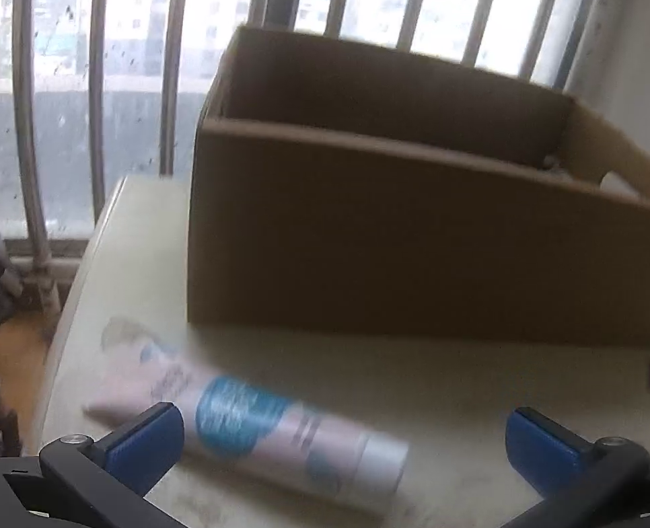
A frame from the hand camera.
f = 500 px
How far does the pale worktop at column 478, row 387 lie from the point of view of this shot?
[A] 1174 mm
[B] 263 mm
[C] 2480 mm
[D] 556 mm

B

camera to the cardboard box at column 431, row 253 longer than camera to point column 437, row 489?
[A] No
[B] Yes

B

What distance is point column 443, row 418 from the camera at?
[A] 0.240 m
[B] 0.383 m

A

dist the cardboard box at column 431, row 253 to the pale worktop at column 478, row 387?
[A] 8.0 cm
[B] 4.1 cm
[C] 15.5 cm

A

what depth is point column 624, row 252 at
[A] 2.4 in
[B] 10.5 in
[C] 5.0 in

B

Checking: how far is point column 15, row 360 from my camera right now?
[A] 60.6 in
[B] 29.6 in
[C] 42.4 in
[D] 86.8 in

B

